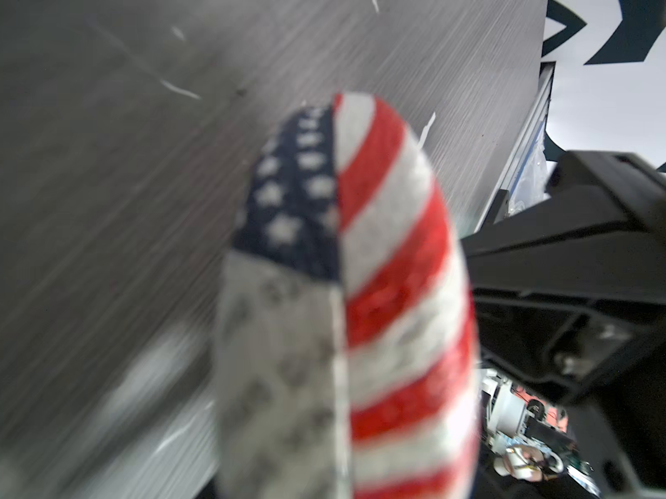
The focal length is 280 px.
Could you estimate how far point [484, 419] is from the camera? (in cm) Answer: ~8.4 cm
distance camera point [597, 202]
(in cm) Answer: ~8.0 cm
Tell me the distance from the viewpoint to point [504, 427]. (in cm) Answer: ~7.4 cm
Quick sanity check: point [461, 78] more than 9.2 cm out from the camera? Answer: yes
